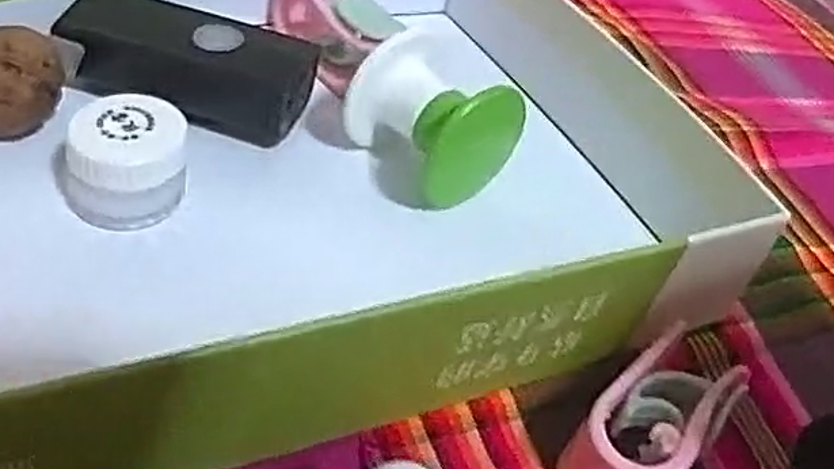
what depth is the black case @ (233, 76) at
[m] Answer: The black case @ (233, 76) is at a depth of 0.189m.
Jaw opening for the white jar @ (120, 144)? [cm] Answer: The true width of the white jar @ (120, 144) is 2.6cm.
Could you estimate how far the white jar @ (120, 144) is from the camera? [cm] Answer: The white jar @ (120, 144) has a depth from the camera of 16.8cm.
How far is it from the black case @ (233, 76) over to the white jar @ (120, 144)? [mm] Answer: Measured in 3D, the distance from the black case @ (233, 76) to the white jar @ (120, 144) is 37mm.
